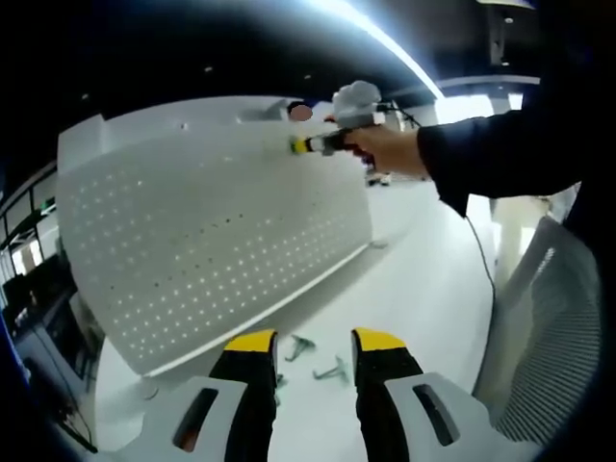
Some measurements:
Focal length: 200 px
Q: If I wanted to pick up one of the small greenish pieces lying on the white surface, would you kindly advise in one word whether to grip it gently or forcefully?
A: Gently
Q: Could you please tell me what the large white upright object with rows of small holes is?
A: A pegboard
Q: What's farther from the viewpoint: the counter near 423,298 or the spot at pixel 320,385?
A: the counter near 423,298
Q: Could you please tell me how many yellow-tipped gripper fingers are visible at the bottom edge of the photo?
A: Two
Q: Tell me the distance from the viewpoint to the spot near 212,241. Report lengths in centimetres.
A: 30.7 centimeters
